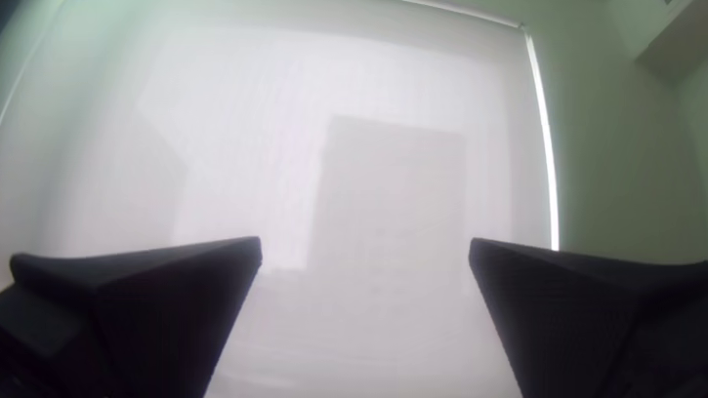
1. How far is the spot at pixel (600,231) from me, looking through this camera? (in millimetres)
751 mm.
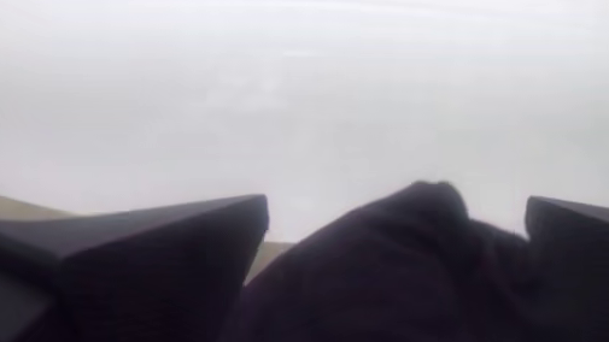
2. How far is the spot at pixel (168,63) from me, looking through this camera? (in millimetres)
444 mm.
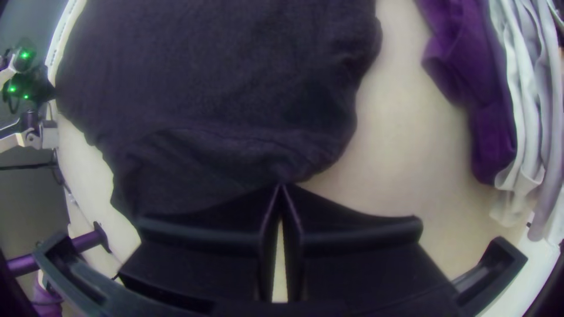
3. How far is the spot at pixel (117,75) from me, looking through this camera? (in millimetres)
183 mm.
